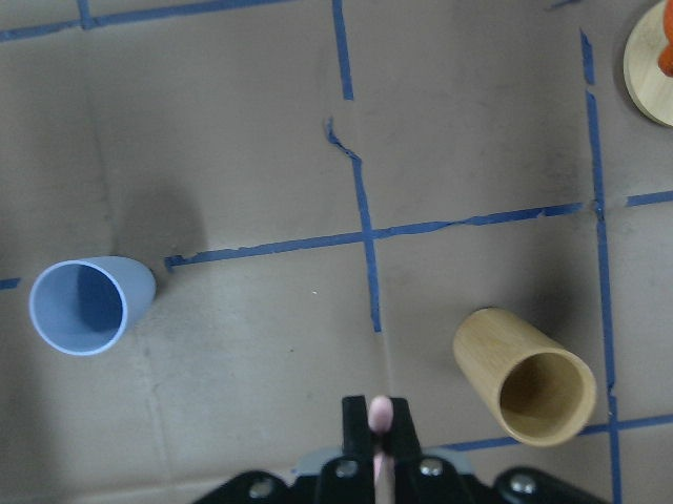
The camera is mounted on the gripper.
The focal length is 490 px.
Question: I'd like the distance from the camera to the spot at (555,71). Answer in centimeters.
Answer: 47 centimeters

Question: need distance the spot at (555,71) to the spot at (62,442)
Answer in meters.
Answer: 0.64 meters

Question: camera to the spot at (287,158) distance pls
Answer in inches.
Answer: 19 inches

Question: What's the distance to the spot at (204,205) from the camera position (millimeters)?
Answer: 487 millimeters

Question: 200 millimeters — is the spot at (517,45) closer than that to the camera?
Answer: no

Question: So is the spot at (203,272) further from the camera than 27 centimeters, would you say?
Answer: yes

